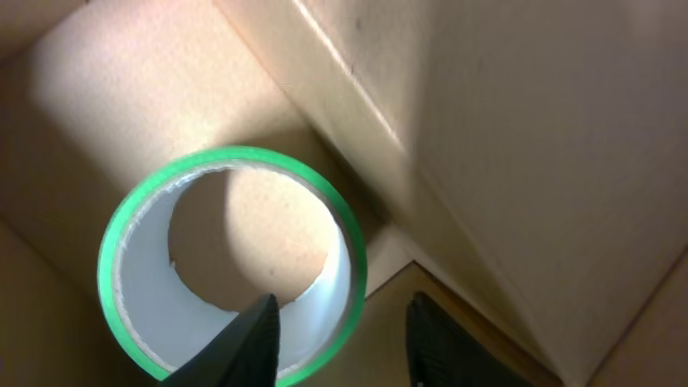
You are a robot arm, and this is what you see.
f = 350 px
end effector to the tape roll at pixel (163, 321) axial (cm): 3
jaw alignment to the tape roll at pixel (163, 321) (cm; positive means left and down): [7, 3]
